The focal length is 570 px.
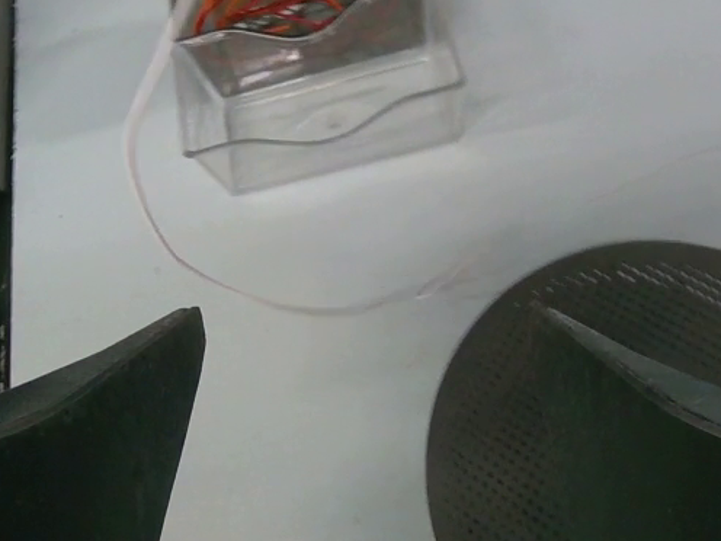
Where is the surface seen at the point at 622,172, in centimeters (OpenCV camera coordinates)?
(15.8, -5.9, 33.6)

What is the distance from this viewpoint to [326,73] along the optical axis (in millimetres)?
387

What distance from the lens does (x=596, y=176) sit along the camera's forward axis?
13.33 inches

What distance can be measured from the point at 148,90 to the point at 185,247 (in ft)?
0.44

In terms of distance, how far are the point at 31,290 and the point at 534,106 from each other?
352mm

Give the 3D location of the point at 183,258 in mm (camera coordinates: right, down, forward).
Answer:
(-114, -8, 367)

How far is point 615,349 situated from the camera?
0.11 metres

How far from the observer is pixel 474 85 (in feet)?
1.22

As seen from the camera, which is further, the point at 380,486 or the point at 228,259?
the point at 228,259

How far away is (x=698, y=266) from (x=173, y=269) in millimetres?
294

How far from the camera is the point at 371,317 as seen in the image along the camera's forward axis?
33.4 centimetres

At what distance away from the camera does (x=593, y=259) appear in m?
0.26

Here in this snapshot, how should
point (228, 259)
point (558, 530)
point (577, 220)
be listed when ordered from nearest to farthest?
point (558, 530), point (577, 220), point (228, 259)

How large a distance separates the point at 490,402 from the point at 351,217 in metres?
0.16

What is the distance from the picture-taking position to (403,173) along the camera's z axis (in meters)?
0.36

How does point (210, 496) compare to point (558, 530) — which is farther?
point (210, 496)

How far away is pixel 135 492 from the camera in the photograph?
0.11 meters

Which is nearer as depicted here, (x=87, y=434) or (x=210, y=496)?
(x=87, y=434)

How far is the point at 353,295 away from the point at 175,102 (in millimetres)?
200

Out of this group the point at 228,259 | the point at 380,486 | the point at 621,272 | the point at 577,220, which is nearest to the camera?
the point at 621,272

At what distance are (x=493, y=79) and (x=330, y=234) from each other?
0.492 feet

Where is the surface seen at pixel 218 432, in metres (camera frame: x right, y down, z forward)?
(-0.081, 0.093, 0.328)

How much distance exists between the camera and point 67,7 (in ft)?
1.50
